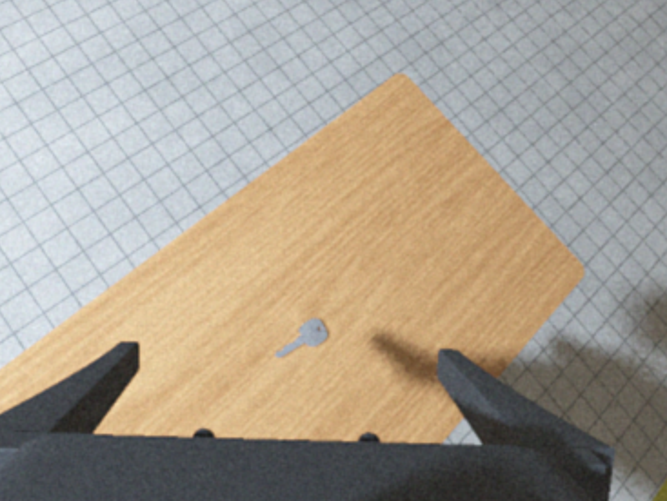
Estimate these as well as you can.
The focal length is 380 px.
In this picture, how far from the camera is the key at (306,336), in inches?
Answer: 12.1
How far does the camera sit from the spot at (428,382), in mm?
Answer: 333
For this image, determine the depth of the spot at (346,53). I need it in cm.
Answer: 36.3
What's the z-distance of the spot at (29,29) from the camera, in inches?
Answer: 11.2
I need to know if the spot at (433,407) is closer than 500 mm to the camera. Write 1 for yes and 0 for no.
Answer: 1
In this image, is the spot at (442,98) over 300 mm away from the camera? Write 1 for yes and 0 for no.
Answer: 1
